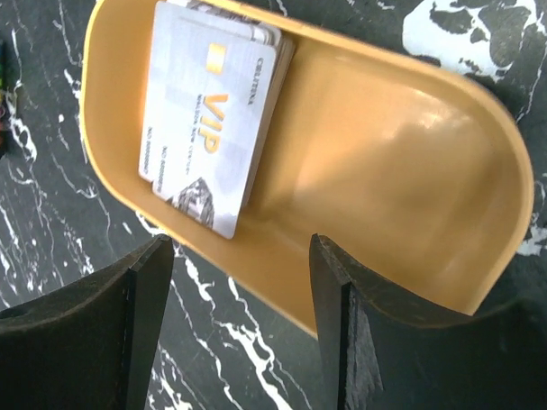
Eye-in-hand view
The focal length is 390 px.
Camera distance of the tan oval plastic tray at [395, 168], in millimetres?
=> 156 mm
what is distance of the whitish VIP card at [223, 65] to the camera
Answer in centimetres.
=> 15.8 cm
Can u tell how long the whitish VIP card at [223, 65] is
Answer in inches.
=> 3.3 in
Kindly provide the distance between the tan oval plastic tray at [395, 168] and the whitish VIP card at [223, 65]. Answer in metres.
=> 0.081 m
